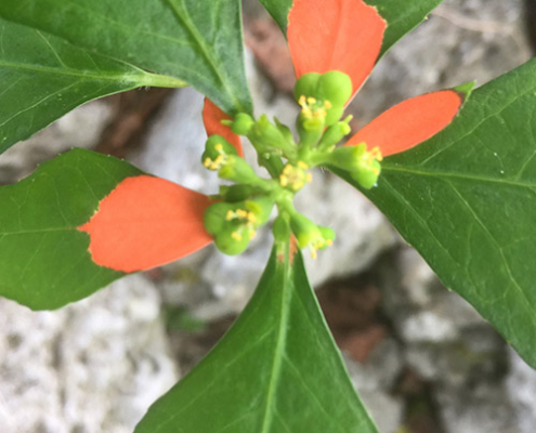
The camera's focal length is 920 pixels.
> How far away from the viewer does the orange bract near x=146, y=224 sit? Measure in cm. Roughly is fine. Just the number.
12
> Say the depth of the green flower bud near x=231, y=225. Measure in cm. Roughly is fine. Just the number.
12
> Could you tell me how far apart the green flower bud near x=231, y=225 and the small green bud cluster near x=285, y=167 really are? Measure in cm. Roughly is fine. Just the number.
1
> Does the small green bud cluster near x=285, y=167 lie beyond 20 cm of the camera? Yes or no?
no
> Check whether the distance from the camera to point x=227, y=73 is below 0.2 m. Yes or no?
yes
